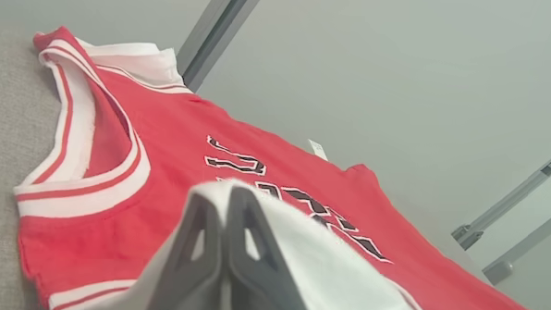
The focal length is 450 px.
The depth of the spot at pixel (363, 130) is 97 centimetres.
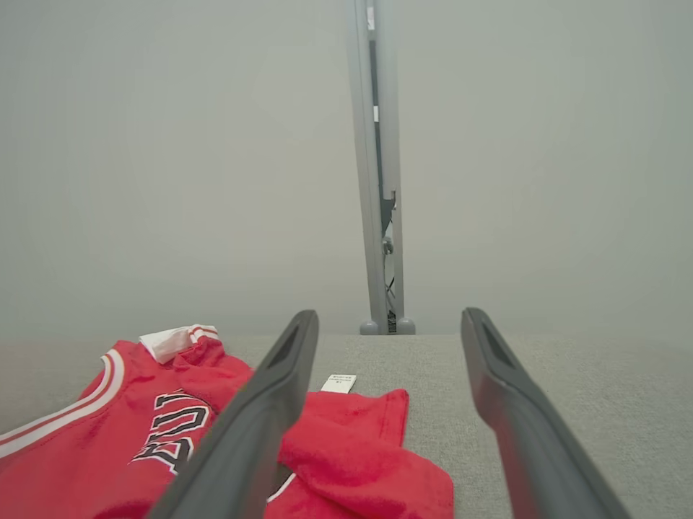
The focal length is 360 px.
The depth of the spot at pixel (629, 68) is 52 centimetres.
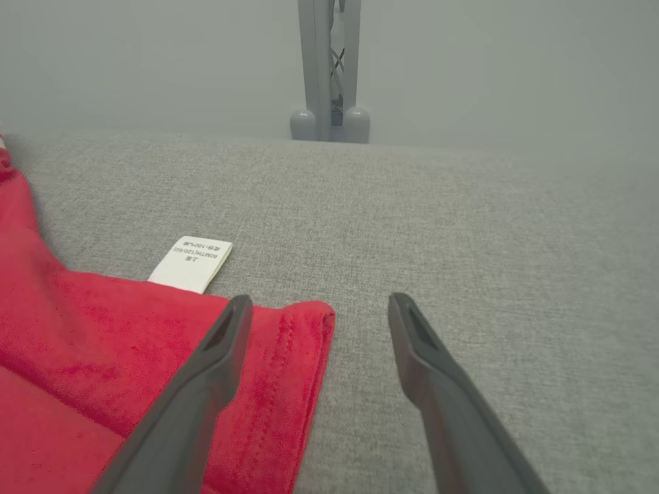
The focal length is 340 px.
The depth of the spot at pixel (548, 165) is 20 centimetres.
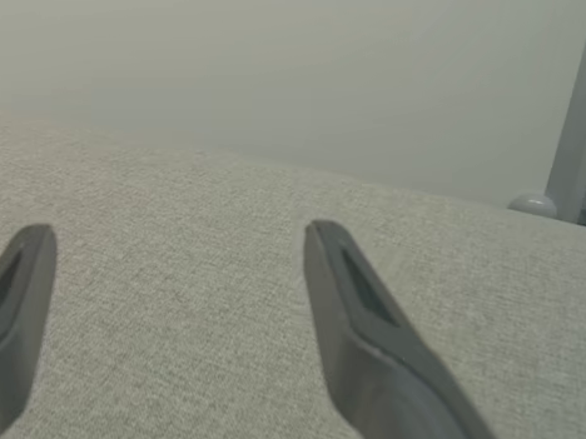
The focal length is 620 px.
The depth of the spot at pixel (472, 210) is 31 centimetres.
